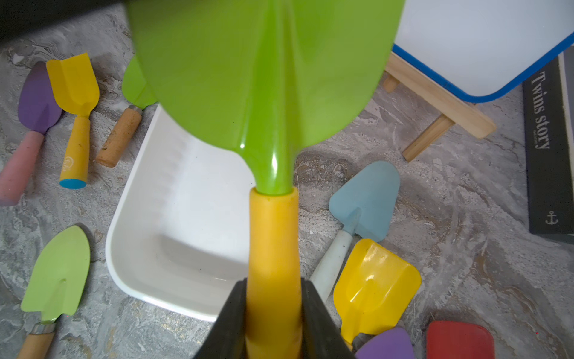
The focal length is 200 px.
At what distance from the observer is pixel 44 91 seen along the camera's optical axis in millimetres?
310

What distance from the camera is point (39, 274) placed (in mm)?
251

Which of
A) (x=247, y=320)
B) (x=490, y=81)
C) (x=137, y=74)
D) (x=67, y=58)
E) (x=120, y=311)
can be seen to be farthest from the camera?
(x=67, y=58)

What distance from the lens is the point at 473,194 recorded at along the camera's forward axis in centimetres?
25.3

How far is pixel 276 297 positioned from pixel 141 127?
0.33 m

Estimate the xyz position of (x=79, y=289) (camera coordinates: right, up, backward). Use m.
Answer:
(-0.238, -0.128, -0.244)

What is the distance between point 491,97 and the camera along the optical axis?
178 millimetres

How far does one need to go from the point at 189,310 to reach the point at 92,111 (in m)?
0.32

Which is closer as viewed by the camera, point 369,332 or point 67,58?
point 369,332

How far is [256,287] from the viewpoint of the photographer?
0.215ft

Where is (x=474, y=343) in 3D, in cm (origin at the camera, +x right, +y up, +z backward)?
(20.5, -15.9, -20.6)

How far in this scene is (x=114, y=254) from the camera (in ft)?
0.64

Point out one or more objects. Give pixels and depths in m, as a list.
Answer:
- whiteboard (482,38): 0.168 m

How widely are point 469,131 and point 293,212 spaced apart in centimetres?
21.8

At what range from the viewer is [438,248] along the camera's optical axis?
241 millimetres

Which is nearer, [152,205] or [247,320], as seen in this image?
[247,320]

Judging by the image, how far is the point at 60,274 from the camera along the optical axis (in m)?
0.25

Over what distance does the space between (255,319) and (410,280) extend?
220 millimetres
